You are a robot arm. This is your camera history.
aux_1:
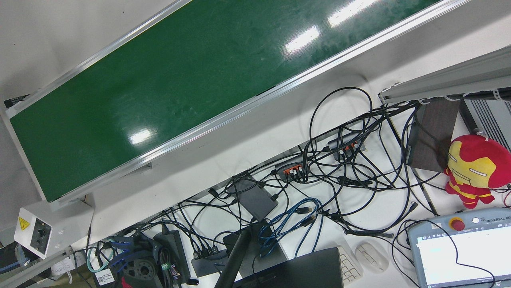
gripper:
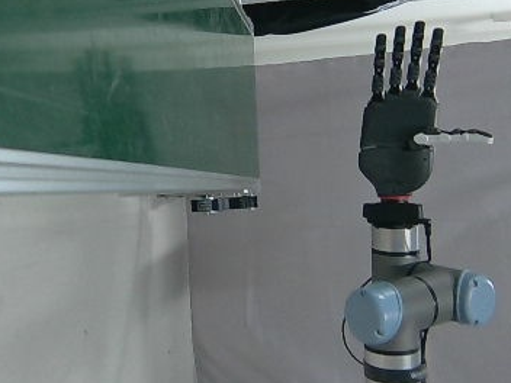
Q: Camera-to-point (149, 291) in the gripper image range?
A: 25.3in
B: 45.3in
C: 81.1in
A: B
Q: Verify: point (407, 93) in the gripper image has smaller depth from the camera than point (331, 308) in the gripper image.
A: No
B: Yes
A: B
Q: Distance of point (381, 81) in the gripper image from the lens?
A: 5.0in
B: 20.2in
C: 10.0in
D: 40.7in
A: D
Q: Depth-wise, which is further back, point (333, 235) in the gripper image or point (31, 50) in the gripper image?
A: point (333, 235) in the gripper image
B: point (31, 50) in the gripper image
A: A
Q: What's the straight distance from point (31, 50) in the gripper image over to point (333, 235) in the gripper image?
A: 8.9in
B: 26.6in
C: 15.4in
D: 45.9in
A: D
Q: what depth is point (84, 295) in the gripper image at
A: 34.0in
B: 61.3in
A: A
